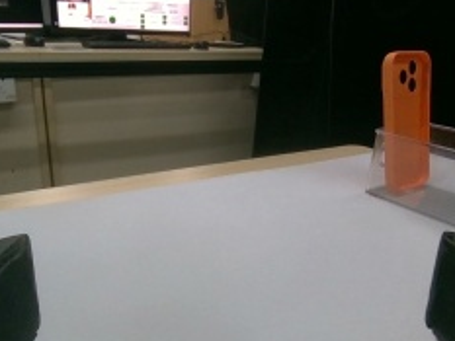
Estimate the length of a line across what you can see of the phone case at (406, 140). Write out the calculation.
Actual size ≈ 14.8 cm
Edges: (406, 51), (406, 189)
Size in the image = 189 − 51 = 138 px
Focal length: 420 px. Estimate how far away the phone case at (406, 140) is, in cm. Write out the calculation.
Distance from the camera = focal length × actual size / size in the image = 420 × 14.8 / 138 = 45.0 cm
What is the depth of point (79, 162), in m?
1.56
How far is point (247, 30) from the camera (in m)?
1.95
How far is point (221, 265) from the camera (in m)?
0.32
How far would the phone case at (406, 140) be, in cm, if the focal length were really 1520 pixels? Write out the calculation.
Distance from the camera = focal length × actual size / size in the image = 1520 × 14.8 / 138 = 163.0 cm
